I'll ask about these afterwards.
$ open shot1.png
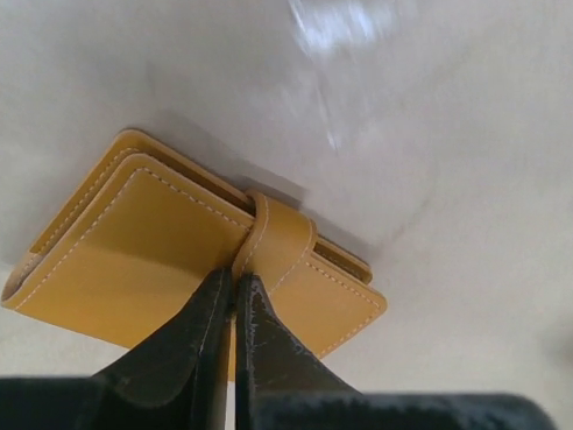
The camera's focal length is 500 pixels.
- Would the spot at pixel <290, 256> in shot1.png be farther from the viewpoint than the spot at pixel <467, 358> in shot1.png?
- No
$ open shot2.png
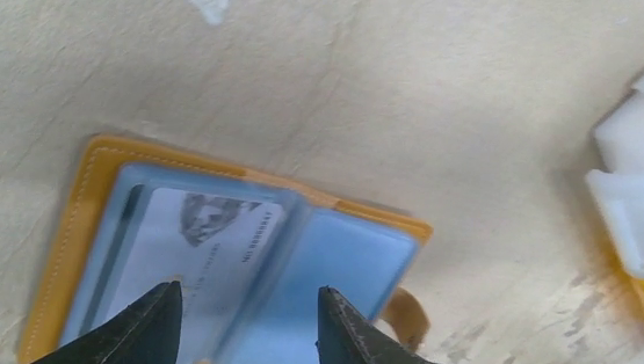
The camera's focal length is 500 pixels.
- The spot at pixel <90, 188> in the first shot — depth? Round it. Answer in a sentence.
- The spot at pixel <90, 188> in the first shot is at a depth of 14 cm.
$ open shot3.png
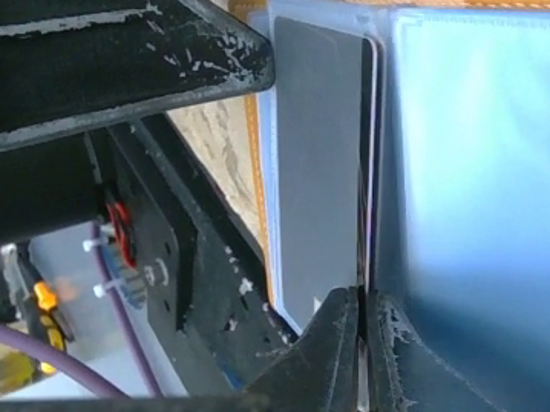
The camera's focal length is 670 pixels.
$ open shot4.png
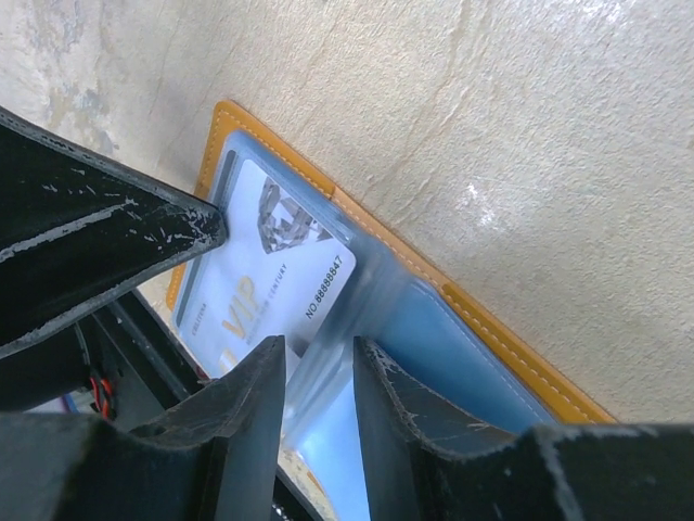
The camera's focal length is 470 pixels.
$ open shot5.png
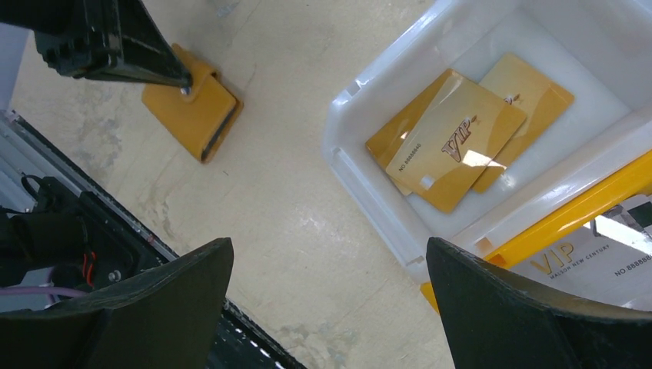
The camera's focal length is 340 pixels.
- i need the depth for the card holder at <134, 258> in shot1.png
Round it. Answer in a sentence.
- As far as I can tell, the card holder at <134, 258> in shot1.png is 14 cm from the camera.
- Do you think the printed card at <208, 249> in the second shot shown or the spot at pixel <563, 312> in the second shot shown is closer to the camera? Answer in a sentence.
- Between the spot at pixel <563, 312> in the second shot shown and the printed card at <208, 249> in the second shot shown, the nearer to the camera turns out to be the printed card at <208, 249> in the second shot shown.
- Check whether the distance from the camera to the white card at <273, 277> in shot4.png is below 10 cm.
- No
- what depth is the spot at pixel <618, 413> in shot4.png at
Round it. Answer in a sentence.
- The camera is separated from the spot at pixel <618, 413> in shot4.png by 11 cm.
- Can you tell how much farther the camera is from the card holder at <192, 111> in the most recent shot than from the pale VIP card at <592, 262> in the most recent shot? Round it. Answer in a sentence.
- The depth of the card holder at <192, 111> in the most recent shot exceeds that of the pale VIP card at <592, 262> in the most recent shot by 11 cm.
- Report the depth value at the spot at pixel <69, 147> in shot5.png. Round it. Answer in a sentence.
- In camera coordinates, the spot at pixel <69, 147> in shot5.png has a depth of 43 cm.
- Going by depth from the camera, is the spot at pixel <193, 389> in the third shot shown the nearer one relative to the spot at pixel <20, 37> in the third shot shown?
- No
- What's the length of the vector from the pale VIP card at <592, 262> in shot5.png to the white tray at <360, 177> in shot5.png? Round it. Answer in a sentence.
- distance from the pale VIP card at <592, 262> in shot5.png to the white tray at <360, 177> in shot5.png is roughly 16 cm
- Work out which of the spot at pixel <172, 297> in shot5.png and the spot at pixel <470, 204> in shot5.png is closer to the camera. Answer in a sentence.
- Depth-wise, of the spot at pixel <172, 297> in shot5.png and the spot at pixel <470, 204> in shot5.png, the nearer is the spot at pixel <172, 297> in shot5.png.
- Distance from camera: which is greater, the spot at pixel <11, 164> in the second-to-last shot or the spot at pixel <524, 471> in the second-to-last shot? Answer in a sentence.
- Of the spot at pixel <11, 164> in the second-to-last shot and the spot at pixel <524, 471> in the second-to-last shot, the camera is farther from the spot at pixel <11, 164> in the second-to-last shot.
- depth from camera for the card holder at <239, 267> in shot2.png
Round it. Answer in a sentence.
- The card holder at <239, 267> in shot2.png appears at a camera distance of 19 cm.
